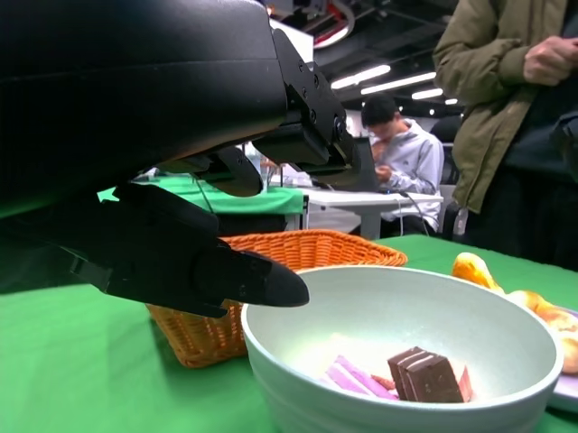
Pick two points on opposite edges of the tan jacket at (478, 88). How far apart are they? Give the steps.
Actual size ≈ 22.0 cm
Opposite edges: (437, 72), (528, 108)
Apparent size = √((528 - 437)² + (108 - 72)²) = 98 px
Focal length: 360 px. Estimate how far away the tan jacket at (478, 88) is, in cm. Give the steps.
Distance from the camera = focal length × actual size / apparent size = 360 × 22.0 / 98 = 80.8 cm
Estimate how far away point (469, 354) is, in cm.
28.1
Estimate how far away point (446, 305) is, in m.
0.310
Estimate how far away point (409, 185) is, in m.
1.886
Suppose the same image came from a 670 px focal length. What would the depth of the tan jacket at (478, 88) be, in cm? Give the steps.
Distance from the camera = focal length × actual size / apparent size = 670 × 22.0 / 98 = 150.4 cm
